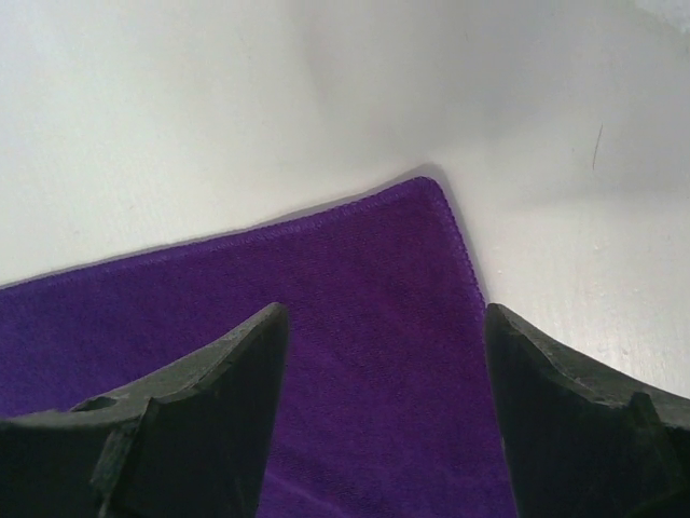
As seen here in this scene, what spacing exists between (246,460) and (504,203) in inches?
5.12

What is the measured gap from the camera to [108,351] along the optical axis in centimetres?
27.3

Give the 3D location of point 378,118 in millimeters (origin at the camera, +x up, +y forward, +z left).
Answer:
(57, 187, -14)

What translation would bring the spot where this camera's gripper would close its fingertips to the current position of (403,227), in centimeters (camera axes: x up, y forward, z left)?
(3.0, 4.7, -1.2)

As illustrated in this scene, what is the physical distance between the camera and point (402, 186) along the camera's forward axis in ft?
0.63

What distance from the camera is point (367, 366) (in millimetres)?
219

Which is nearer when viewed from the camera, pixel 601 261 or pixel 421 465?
pixel 601 261

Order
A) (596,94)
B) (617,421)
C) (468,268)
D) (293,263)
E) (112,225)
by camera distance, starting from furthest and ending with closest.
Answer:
(112,225)
(293,263)
(468,268)
(596,94)
(617,421)

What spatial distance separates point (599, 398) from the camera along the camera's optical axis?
72 millimetres

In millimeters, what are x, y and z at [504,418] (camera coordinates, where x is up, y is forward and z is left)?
(-43, 121, -43)

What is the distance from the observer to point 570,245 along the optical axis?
17.4 cm

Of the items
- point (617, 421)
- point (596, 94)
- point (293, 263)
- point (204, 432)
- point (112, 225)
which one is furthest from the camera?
point (112, 225)

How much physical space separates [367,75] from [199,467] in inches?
6.01

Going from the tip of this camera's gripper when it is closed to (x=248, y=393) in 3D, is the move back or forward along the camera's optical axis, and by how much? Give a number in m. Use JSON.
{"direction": "back", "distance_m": 0.041}

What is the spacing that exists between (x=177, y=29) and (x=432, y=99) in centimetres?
11.6

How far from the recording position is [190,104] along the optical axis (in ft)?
0.70

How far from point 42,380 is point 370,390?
8.22 inches

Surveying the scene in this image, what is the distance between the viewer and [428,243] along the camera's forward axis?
0.635 feet

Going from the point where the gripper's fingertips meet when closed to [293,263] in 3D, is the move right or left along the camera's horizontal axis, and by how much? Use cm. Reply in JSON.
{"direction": "left", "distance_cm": 3.6}

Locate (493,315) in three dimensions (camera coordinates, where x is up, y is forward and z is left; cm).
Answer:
(-1.7, 13.6, -4.5)

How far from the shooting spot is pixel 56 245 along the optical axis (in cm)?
26.5

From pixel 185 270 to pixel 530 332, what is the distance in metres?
0.18

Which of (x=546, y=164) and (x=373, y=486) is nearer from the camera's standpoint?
(x=546, y=164)

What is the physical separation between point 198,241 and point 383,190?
0.318 feet

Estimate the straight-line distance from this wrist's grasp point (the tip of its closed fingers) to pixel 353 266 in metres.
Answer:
0.06

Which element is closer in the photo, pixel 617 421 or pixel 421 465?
pixel 617 421

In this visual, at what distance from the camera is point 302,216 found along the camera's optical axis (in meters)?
0.21
